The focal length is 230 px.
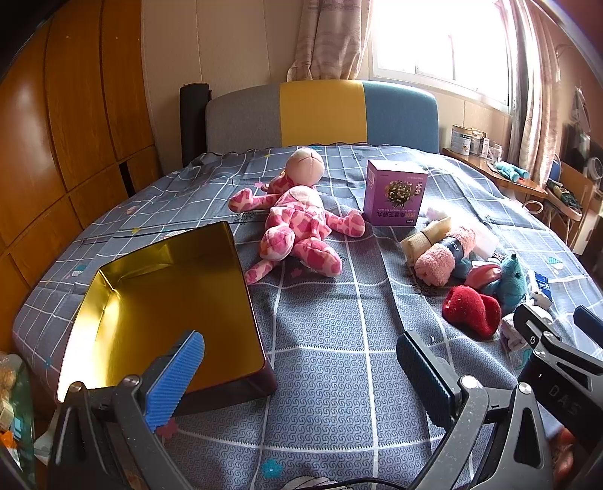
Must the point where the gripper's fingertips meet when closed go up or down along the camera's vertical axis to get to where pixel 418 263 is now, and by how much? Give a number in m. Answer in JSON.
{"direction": "up", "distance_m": 0.034}

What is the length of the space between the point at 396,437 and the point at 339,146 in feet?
2.99

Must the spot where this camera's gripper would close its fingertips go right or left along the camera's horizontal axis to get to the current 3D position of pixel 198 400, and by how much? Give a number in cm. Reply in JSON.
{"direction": "left", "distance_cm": 8.7}

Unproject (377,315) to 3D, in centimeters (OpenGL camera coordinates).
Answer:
(9.4, -6.4, -26.7)

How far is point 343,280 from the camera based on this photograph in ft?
1.03

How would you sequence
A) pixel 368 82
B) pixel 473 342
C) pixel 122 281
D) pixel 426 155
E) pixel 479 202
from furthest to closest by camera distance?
pixel 368 82 → pixel 426 155 → pixel 479 202 → pixel 122 281 → pixel 473 342

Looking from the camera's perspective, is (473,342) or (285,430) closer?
(285,430)

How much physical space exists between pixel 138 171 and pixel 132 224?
772 mm

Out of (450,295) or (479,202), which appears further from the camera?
(479,202)

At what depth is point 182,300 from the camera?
30.5 centimetres

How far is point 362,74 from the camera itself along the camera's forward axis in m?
0.91

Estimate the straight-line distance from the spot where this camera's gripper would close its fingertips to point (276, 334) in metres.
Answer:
0.13

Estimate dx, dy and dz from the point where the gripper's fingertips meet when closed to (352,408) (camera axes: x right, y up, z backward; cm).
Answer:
(4.9, -9.9, -4.9)

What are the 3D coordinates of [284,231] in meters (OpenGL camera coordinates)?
(-0.018, 0.037, -0.270)

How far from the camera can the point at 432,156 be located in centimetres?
71.3

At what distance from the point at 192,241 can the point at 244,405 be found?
0.918 ft

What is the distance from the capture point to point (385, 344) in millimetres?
233

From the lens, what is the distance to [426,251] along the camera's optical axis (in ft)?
1.01

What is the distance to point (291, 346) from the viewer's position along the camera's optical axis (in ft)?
0.78

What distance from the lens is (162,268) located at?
0.36 metres

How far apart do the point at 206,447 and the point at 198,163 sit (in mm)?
1129

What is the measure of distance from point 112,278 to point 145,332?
0.564 ft

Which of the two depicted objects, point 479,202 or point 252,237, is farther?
point 479,202

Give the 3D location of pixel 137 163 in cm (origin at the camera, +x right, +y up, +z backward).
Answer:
(-93.9, 57.8, -100.8)

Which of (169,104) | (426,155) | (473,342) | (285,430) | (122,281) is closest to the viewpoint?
(285,430)

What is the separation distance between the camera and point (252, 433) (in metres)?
0.17

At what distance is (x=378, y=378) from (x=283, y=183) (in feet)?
1.22
